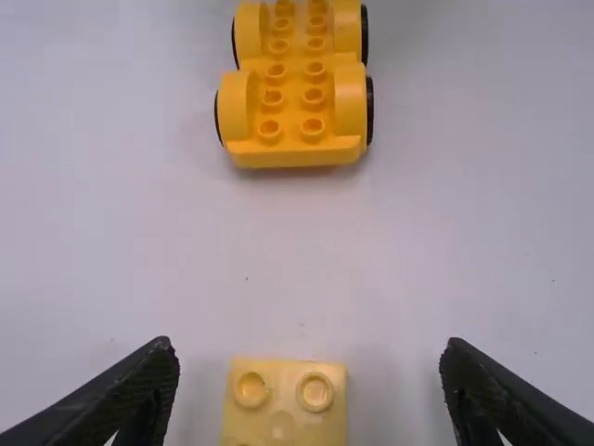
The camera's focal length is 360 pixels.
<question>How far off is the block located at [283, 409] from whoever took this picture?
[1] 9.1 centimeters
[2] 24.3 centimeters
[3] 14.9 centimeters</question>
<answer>1</answer>
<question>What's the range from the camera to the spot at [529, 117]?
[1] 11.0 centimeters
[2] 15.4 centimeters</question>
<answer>2</answer>
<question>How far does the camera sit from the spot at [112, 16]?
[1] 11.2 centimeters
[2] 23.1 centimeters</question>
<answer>2</answer>
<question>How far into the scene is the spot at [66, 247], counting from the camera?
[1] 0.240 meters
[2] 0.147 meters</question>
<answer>2</answer>
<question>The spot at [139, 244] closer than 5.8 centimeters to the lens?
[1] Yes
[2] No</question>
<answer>2</answer>
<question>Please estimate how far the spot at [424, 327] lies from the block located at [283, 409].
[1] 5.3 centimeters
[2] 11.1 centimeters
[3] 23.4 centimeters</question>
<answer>1</answer>
